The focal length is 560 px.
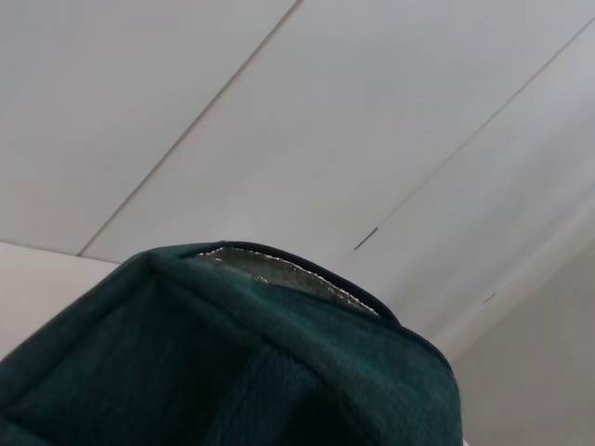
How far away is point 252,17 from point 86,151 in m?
0.148

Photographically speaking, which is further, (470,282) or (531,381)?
(531,381)

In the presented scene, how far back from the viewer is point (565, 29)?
2.024 ft

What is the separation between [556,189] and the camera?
997 mm

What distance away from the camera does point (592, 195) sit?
1.152 meters

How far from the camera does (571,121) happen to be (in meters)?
0.811

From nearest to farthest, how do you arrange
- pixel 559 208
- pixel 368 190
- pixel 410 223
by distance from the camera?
pixel 368 190 → pixel 410 223 → pixel 559 208

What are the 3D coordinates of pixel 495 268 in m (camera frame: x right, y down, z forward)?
(0.415, 0.086, 1.156)

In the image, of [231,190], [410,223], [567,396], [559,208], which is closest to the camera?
[231,190]

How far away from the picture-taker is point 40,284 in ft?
1.394

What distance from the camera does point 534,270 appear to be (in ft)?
4.448

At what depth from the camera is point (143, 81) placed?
381 mm

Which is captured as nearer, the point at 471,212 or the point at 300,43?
the point at 300,43

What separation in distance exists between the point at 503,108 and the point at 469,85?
0.099 meters

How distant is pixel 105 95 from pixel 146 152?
6.5 centimetres

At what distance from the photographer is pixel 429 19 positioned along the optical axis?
48.7 cm

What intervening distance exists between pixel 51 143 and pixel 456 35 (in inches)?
14.24

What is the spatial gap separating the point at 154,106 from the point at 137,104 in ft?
0.044

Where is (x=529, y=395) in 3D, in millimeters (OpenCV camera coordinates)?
(657, 470, 1580)

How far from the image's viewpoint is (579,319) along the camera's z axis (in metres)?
1.548

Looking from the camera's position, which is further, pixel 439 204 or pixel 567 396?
pixel 567 396

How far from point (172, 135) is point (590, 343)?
147.2 centimetres

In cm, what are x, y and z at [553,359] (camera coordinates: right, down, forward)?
(71.7, 36.6, 156.5)
